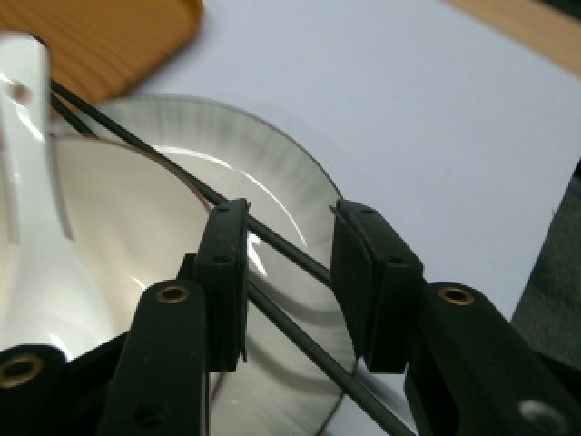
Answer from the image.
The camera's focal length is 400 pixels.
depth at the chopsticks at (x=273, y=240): 183 mm
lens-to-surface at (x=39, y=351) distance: 58 mm
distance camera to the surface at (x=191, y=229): 144 mm
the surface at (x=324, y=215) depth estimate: 192 mm
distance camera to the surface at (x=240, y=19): 267 mm
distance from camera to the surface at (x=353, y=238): 92 mm
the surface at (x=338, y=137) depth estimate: 242 mm
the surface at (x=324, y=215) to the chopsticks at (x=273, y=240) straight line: 28 mm
